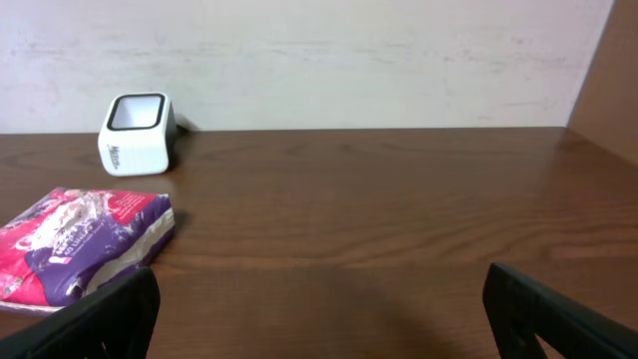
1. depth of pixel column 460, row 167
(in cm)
48.4 cm.
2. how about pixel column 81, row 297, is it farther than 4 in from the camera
Yes.
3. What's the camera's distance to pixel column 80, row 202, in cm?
30.5 cm.
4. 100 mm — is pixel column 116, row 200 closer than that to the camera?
No.
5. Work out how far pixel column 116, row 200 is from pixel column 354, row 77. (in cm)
41.1 cm.
